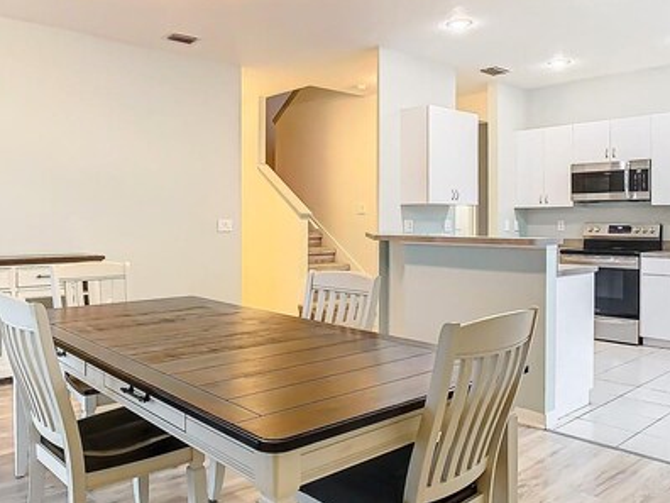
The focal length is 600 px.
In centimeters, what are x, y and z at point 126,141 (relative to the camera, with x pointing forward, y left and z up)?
(495, 178, 94)

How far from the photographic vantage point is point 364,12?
435 cm

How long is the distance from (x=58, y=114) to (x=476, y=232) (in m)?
4.97

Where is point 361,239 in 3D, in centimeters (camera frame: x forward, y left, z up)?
(737, -30, 15)

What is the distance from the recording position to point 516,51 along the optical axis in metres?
5.53

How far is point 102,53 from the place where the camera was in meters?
4.76

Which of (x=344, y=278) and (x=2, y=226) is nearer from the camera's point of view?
(x=344, y=278)

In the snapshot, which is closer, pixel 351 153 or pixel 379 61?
pixel 379 61

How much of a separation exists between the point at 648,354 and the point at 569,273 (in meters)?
2.40

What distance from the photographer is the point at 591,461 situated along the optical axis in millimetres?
3086

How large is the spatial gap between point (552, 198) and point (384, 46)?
2792mm

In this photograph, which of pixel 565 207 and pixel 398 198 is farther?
pixel 565 207

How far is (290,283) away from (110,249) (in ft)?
7.66

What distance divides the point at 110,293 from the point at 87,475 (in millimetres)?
1474

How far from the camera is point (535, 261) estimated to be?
350 cm

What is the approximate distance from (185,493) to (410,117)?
12.7ft

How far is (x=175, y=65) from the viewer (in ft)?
17.2

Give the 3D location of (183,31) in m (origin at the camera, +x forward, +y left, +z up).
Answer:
(4.62, 1.20, 1.74)

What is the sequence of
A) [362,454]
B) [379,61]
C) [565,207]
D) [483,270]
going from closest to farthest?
1. [362,454]
2. [483,270]
3. [379,61]
4. [565,207]

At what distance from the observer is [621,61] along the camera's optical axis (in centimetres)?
599

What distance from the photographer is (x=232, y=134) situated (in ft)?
18.6

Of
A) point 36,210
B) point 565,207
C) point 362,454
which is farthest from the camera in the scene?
point 565,207

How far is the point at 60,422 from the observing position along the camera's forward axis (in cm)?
166
